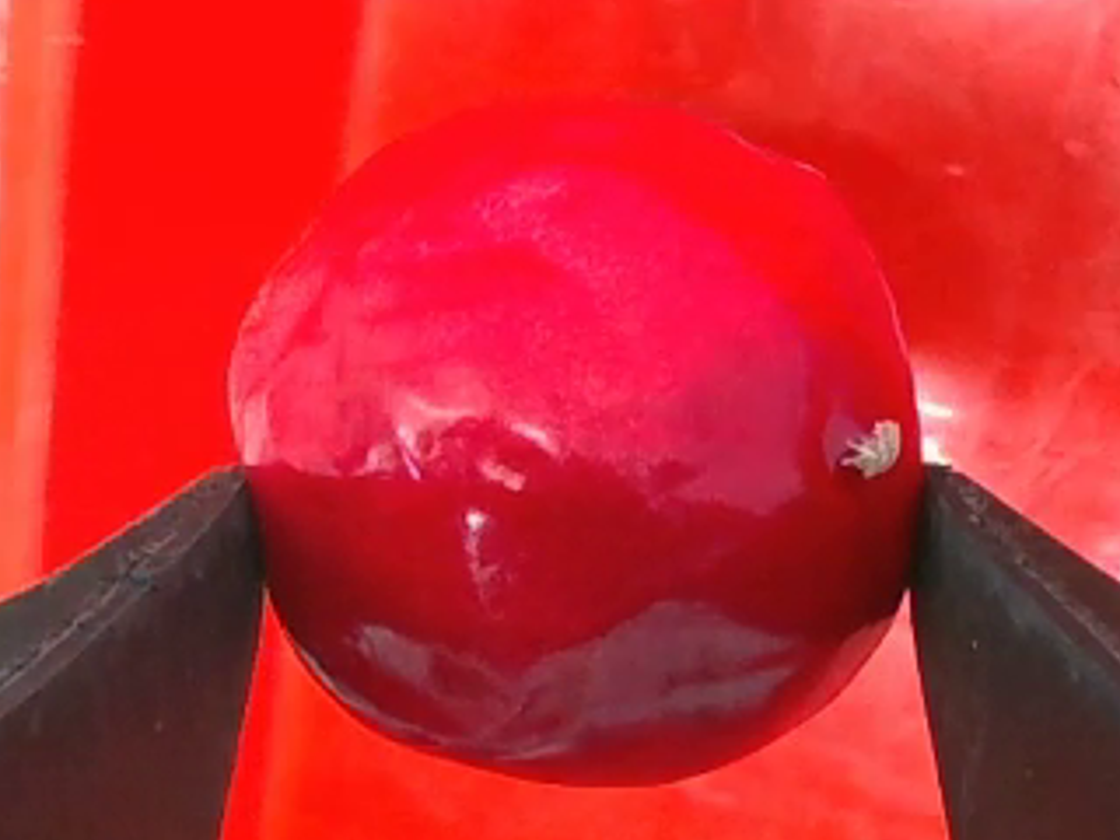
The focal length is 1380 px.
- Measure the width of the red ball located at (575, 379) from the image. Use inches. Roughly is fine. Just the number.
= 3
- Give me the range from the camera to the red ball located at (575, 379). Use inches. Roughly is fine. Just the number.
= 5
